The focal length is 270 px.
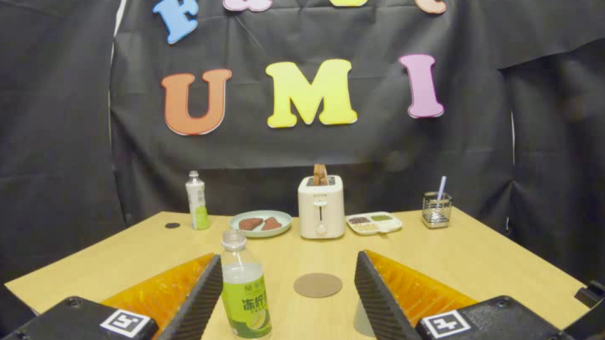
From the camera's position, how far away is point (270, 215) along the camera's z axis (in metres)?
0.90

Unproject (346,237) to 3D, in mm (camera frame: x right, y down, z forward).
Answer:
(122, 217, 726)

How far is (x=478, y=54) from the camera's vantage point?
2.994 ft

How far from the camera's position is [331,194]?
68.9 centimetres

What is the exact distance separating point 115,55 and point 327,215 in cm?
119.7

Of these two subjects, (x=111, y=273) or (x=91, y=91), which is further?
(x=91, y=91)

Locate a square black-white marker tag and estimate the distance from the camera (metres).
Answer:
[125,323], 0.061 metres

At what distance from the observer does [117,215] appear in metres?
0.98

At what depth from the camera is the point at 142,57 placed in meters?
0.96

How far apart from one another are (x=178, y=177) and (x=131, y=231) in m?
0.36

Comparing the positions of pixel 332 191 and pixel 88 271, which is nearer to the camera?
pixel 88 271

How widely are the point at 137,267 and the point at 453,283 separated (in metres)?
0.64

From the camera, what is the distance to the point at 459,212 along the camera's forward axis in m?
0.82

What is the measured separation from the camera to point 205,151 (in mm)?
1001

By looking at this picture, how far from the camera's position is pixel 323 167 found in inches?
31.41

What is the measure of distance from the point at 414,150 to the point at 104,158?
4.173ft

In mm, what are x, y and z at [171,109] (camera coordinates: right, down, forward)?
(-535, -274, 992)
